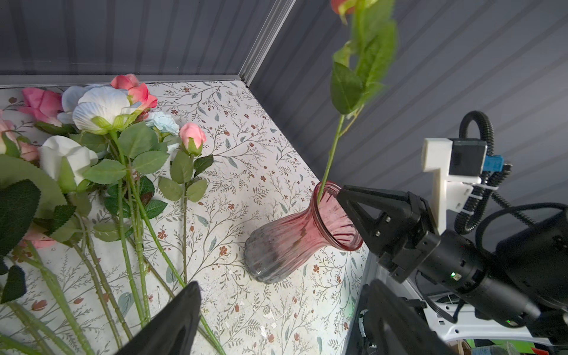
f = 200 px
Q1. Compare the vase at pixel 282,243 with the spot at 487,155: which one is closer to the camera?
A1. The spot at 487,155

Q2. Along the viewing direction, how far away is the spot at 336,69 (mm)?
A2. 188 mm

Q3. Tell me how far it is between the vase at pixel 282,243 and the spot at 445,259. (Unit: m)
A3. 0.200 m

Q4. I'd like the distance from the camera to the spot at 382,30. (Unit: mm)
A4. 169 mm

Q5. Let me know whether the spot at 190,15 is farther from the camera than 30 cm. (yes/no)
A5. Yes

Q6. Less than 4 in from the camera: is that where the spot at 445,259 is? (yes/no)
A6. No

